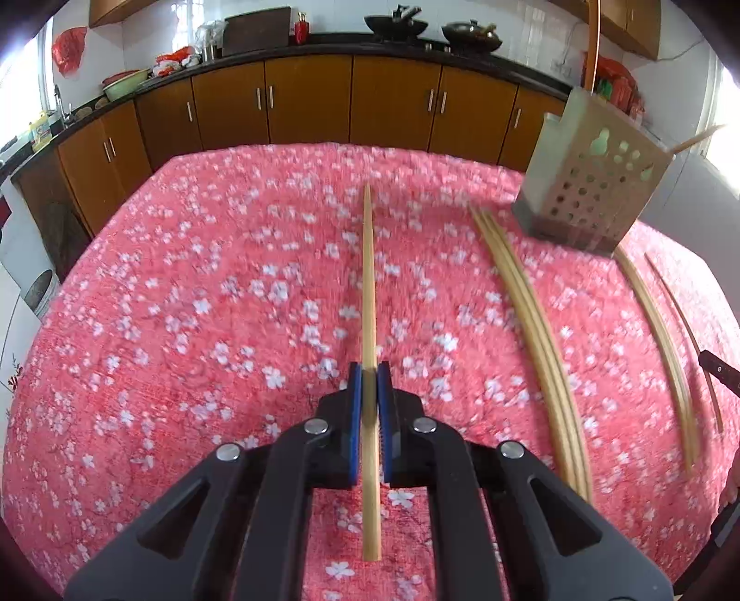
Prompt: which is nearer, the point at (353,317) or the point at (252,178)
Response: the point at (353,317)

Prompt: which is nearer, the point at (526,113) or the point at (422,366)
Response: the point at (422,366)

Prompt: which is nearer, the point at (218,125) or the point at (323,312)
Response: the point at (323,312)

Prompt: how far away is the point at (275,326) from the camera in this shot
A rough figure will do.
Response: about 145 mm

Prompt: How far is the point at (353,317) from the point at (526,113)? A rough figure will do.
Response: about 1422 mm

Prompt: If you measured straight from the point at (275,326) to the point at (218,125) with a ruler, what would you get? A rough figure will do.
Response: about 1365 mm

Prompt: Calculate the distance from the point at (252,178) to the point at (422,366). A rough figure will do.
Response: about 234 mm

